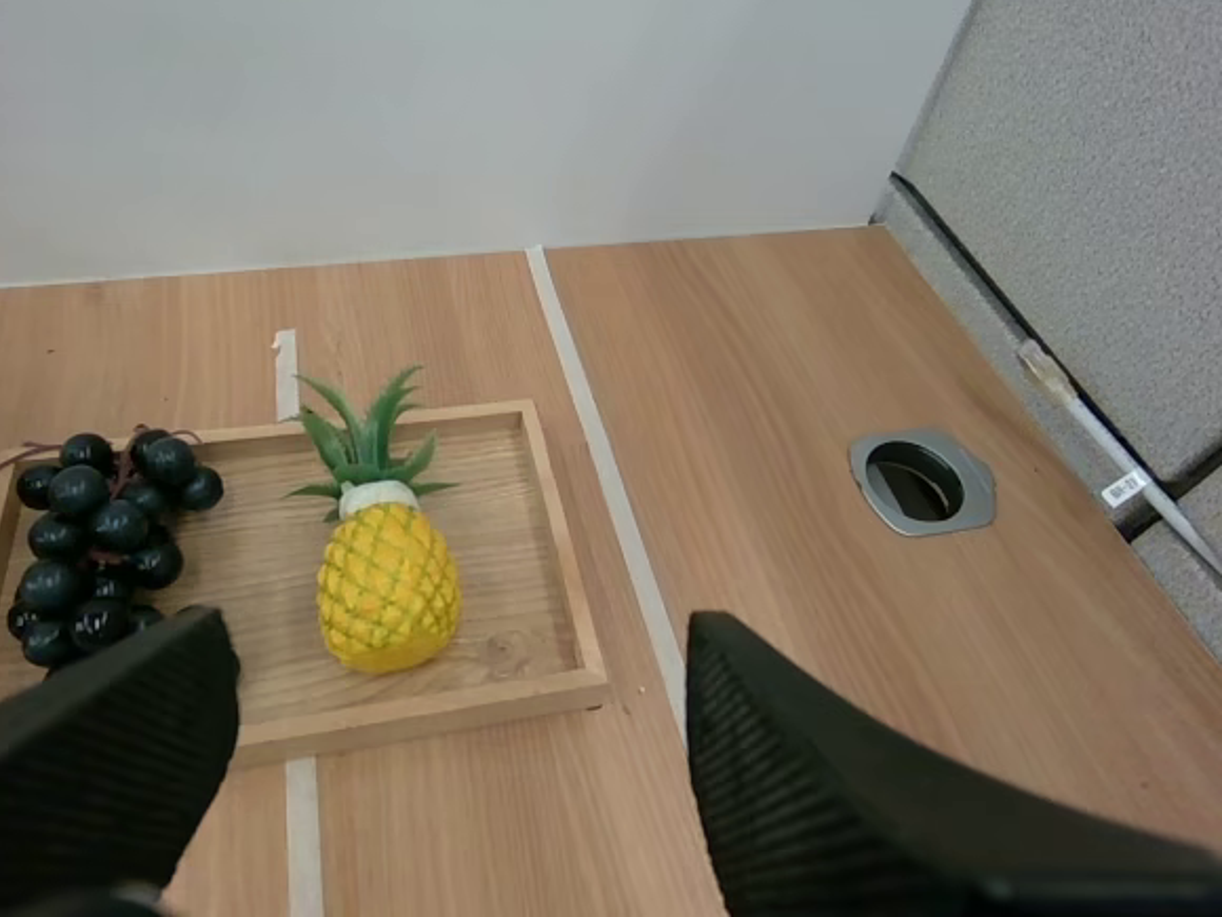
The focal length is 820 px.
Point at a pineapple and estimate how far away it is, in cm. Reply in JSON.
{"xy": [386, 574], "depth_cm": 31.9}
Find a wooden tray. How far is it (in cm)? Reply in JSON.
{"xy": [521, 658], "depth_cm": 36.3}
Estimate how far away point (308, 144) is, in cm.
46.7
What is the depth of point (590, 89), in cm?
48.0
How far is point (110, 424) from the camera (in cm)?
43.4
